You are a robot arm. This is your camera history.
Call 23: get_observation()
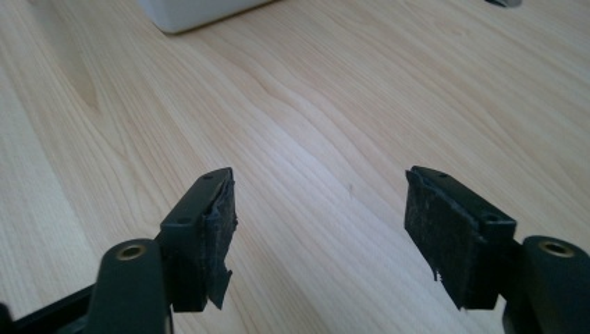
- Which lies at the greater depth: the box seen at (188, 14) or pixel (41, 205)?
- Between the box seen at (188, 14) and pixel (41, 205), the more distant from the lens is the box seen at (188, 14).
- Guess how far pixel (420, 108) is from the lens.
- The camera sees pixel (420, 108) at a depth of 23.1 cm.
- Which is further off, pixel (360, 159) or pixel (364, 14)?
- Of pixel (360, 159) and pixel (364, 14), the one with the larger depth is pixel (364, 14).
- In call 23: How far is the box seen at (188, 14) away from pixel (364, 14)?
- Taking depth into account, the box seen at (188, 14) and pixel (364, 14) are 16.1 cm apart.
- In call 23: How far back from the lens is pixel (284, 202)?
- From the look of it, pixel (284, 202) is 18.3 cm from the camera.
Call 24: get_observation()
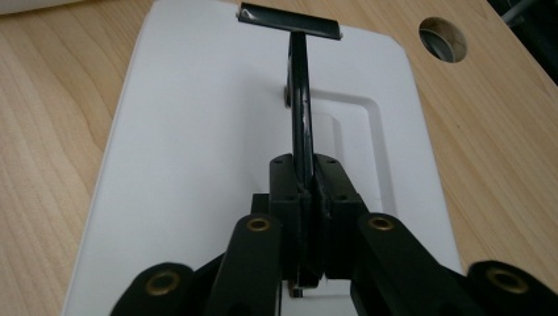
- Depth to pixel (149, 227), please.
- The camera's distance to pixel (149, 227) comes out to 13.6 cm.
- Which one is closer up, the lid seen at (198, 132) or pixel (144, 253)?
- Between the lid seen at (198, 132) and pixel (144, 253), the lens is nearest to pixel (144, 253).
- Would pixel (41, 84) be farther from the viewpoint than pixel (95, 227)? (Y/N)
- Y
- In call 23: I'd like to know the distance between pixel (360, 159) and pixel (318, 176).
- Pixel (318, 176) lies at a distance from pixel (360, 159) of about 3.2 cm.
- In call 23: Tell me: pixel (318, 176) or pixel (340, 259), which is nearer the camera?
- Of pixel (318, 176) and pixel (340, 259), the camera is closer to pixel (340, 259).
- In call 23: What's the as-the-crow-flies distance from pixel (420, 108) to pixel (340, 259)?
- In the real scene, pixel (420, 108) and pixel (340, 259) are separated by 13.5 cm, point to point.
